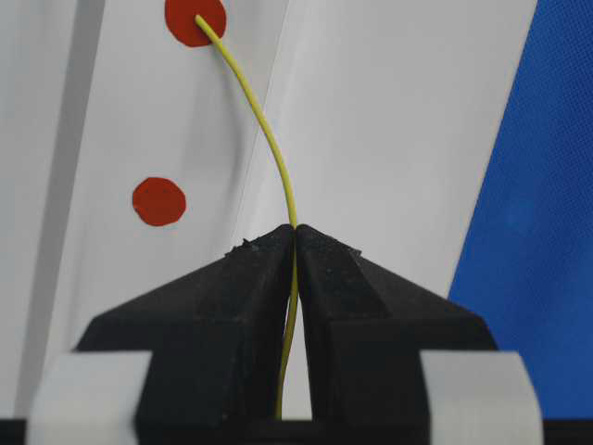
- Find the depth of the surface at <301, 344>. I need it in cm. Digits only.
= 22.6
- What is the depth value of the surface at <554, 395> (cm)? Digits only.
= 24.3
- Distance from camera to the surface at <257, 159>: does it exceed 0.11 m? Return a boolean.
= true
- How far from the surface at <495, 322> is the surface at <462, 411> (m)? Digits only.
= 0.185
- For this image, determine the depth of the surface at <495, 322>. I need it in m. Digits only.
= 0.235
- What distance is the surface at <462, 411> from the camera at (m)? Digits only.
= 0.063
